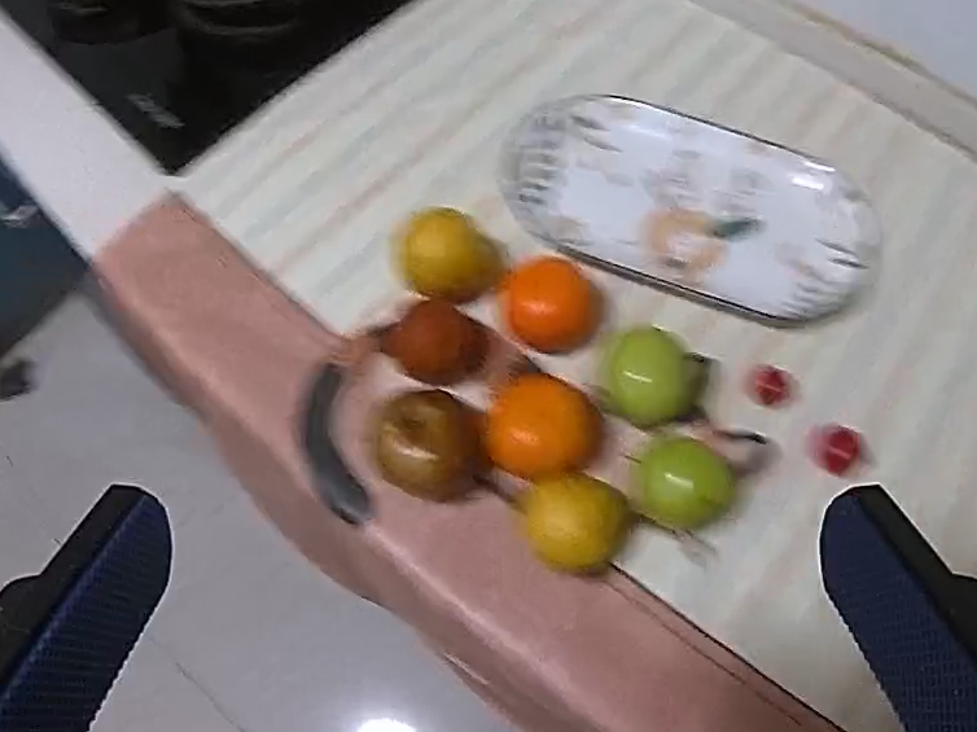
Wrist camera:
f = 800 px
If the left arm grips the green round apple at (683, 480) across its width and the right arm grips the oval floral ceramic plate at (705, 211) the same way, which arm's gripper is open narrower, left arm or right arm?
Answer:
left arm
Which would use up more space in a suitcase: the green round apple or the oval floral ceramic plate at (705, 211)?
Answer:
the oval floral ceramic plate
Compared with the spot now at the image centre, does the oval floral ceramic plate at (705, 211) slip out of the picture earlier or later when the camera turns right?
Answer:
later
